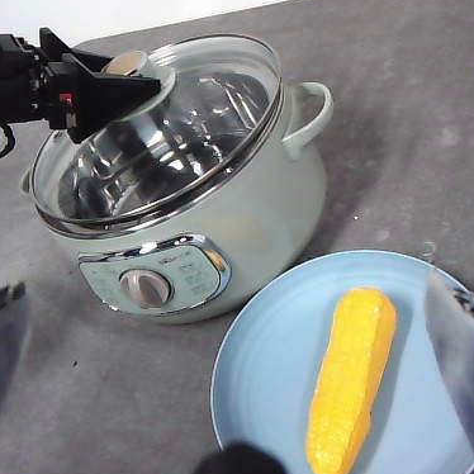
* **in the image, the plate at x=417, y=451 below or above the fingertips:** Below.
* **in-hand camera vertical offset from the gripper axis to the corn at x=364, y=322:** Down: 16 centimetres.
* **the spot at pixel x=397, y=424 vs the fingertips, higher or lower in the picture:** Lower.
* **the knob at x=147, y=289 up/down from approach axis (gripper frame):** Down: 16 centimetres.
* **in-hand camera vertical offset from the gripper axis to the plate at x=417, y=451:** Down: 21 centimetres.
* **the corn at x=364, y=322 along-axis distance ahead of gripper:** 22 centimetres.
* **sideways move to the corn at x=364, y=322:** Right: 9 centimetres.
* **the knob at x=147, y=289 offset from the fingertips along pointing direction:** 26 centimetres.
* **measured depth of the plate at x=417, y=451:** 35 centimetres.
